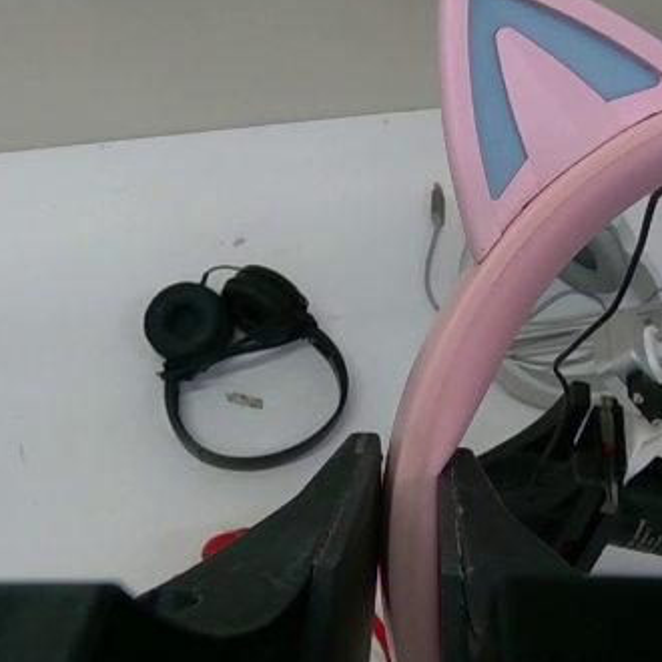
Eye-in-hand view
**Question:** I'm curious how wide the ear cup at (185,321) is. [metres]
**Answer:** 0.066 metres.

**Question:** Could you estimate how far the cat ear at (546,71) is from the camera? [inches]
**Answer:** 5.3 inches.

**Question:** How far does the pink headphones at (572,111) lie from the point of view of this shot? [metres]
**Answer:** 0.134 metres.

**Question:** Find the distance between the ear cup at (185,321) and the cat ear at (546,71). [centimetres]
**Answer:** 56.1 centimetres.

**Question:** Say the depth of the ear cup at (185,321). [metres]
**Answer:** 0.647 metres.

